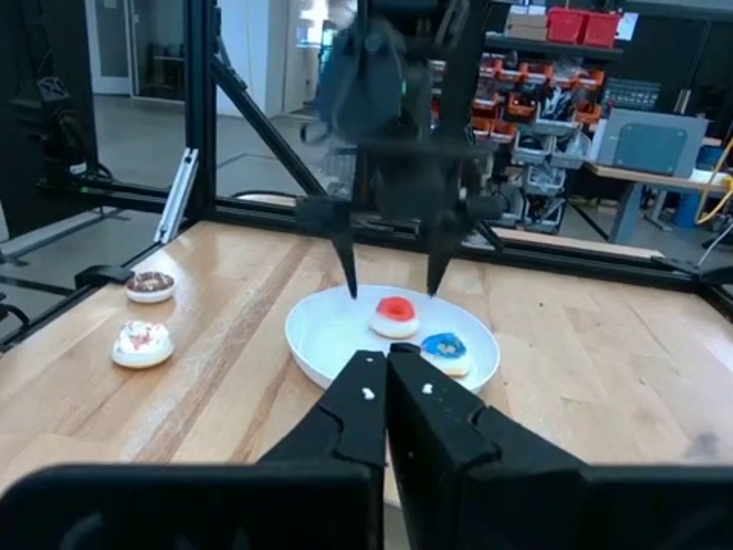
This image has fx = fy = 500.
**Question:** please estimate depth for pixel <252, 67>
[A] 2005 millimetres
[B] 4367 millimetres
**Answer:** B

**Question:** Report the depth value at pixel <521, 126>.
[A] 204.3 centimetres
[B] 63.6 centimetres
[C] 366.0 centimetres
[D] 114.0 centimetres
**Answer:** A

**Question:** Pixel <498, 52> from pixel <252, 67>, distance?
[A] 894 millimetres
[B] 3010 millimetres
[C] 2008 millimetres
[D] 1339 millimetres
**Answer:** B

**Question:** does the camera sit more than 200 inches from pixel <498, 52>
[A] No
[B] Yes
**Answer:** A

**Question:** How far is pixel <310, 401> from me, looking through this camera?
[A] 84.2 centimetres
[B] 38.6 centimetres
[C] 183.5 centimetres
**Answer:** B

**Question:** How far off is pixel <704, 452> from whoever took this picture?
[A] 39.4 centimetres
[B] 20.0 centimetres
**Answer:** A

